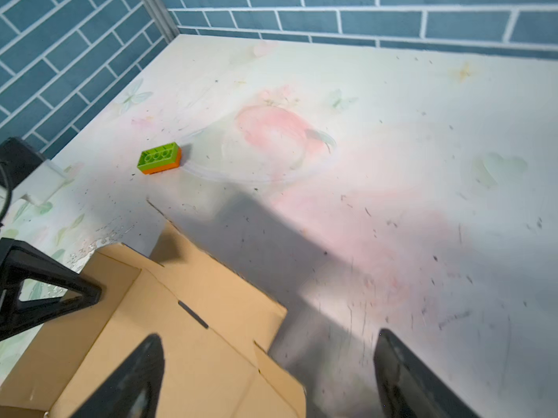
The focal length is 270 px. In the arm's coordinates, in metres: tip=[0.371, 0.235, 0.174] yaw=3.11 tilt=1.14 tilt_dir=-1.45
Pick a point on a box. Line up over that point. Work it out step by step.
Box: pixel (222, 376)
Where the gripper would land: (326, 381)
Gap right in the image: about -0.089 m
Gap up in the image: about 0.006 m
Image right, in the arm's axes = (cos(yaw), sin(yaw)) = (cos(3.11), sin(3.11)) = (-1.000, 0.032)
Image up, in the arm's axes = (-sin(yaw), cos(yaw)) = (-0.032, -1.000)
Move = gap right * image right + gap up * image up = -0.089 * (-1.000, 0.032) + 0.006 * (-0.032, -1.000) = (0.089, -0.009) m
Target = tip + move = (0.371, 0.235) + (0.089, -0.009) = (0.460, 0.226) m
Length of the move = sqrt(0.089^2 + (-0.009)^2) = 0.089 m
Lined up already (within 0.02 m)? 0.089 >= 0.02, so no
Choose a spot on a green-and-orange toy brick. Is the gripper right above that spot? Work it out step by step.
Green-and-orange toy brick: pixel (162, 158)
Where the gripper would land: (326, 381)
Gap right in the image: about -0.214 m
Gap up in the image: about 0.281 m
Image right, in the arm's axes = (cos(yaw), sin(yaw)) = (cos(3.11), sin(3.11)) = (-1.000, 0.032)
Image up, in the arm's axes = (-sin(yaw), cos(yaw)) = (-0.032, -1.000)
Move = gap right * image right + gap up * image up = -0.214 * (-1.000, 0.032) + 0.281 * (-0.032, -1.000) = (0.205, -0.288) m
Target = tip + move = (0.371, 0.235) + (0.205, -0.288) = (0.576, -0.053) m
Length of the move = sqrt(0.205^2 + (-0.288)^2) = 0.354 m
Lined up (within 0.02 m)? 0.354 >= 0.02, so no
